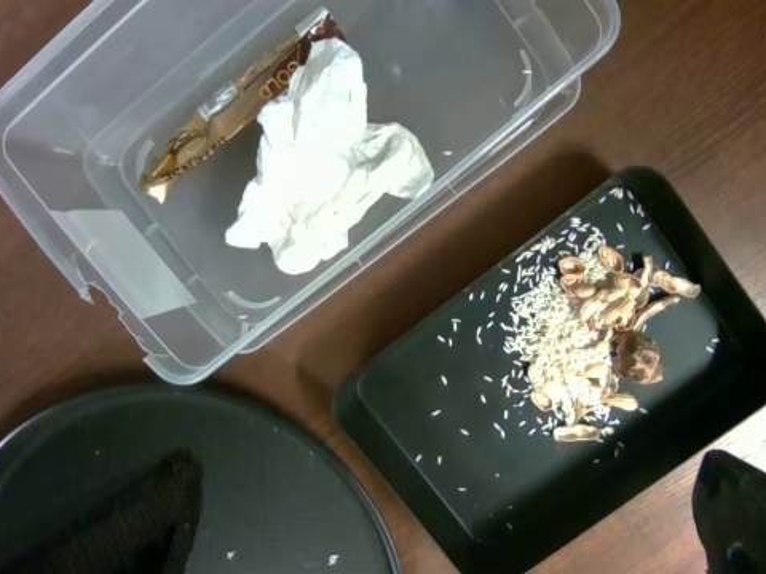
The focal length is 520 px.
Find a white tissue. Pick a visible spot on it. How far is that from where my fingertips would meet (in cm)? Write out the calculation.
Where the fingertips would meet: at (442, 475), depth ~ 9.5 cm
White tissue: at (337, 160), depth ~ 33.3 cm
Forward = object depth - fingertip depth = 33.3 - 9.5 = 23.8 cm
Right of the fingertips ~ -6.8 cm
Down from the fingertips ~ -11.5 cm
Distance = sqrt(forward**2 + right**2 + down**2) = sqrt(23.8**2 + (-6.8)**2 + (-11.5)**2) = 27.3 cm
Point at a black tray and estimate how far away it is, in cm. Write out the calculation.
Position in the image: (546, 487)
Edge pixels: (401, 496), (724, 265)
Apparent size = sqrt((724 - 401)**2 + (496 - 265)**2) = 397 px
Real size ~ 28.5 cm
Distance = focal length * real size / apparent size = 520 * 28.5 / 397 = 37.3 cm
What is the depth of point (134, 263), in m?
0.324
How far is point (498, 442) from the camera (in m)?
0.389
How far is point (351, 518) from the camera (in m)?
0.395
